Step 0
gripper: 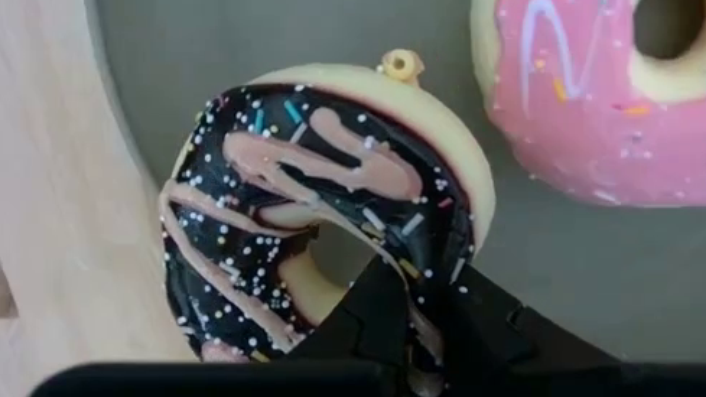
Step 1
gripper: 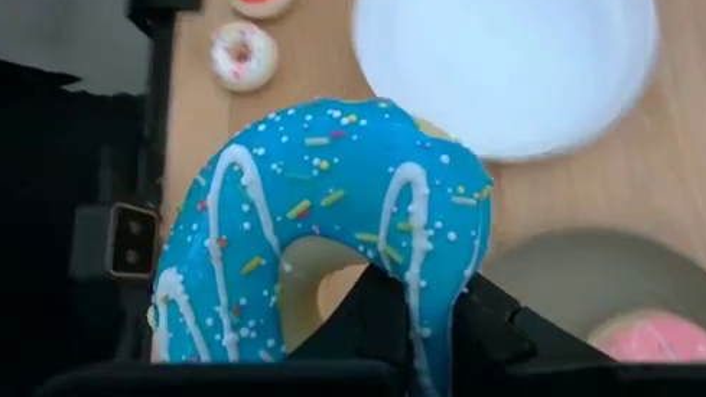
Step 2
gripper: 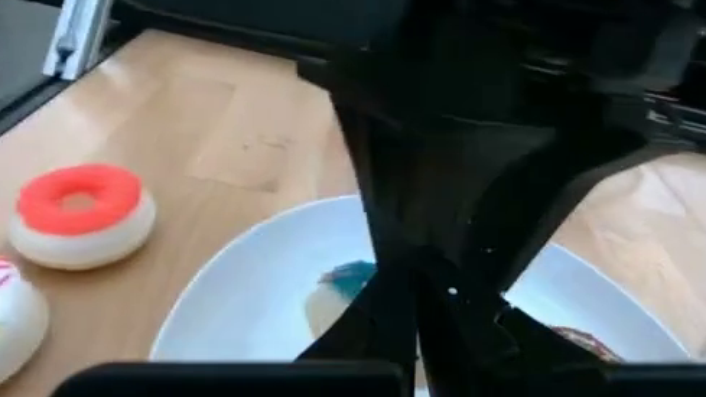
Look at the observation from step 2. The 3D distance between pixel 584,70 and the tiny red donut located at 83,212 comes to 0.171 meters.
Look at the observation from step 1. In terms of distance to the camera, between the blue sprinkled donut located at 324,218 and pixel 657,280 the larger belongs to pixel 657,280.
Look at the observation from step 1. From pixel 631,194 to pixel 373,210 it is 0.257 meters.
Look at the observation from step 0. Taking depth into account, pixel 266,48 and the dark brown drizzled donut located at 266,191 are 0.048 meters apart.
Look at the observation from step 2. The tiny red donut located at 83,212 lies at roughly 0.174 meters from the camera.
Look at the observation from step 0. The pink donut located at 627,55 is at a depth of 0.084 meters.
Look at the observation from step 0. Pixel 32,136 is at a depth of 0.155 meters.
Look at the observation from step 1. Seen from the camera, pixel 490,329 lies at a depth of 0.066 meters.
